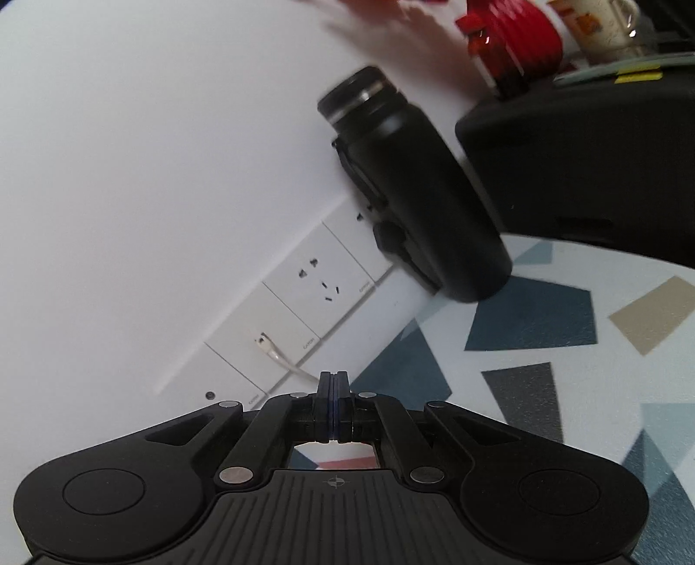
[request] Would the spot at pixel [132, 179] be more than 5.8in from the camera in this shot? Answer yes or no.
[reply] yes
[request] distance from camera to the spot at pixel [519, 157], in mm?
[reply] roughly 265mm
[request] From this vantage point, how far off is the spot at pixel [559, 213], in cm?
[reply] roughly 26.8cm
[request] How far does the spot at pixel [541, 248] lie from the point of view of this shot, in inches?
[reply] roughly 11.5in
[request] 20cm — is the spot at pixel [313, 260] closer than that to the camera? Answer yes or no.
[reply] no
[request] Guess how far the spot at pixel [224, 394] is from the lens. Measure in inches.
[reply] roughly 12.8in
